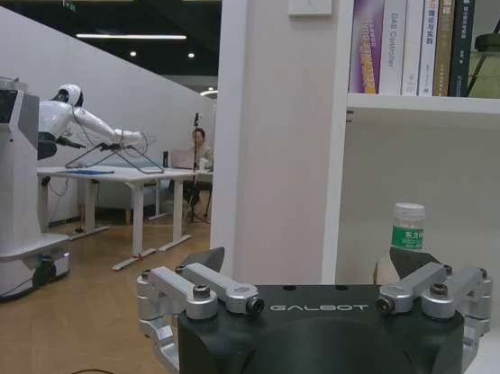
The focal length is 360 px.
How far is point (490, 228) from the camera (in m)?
0.66
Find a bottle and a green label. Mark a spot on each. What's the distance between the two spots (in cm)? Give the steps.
Bottle: at (409, 215), depth ~ 46.6 cm
Green label: at (405, 237), depth ~ 46.9 cm
Gap across the image ~ 3.0 cm
Depth gap = 46.9 - 46.6 = 0.3 cm
Total distance = sqrt(gap across the image**2 + depth gap**2) = sqrt(3.0**2 + 0.3**2) = 3.0 cm
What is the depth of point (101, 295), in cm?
233.1
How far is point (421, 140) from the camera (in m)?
0.67
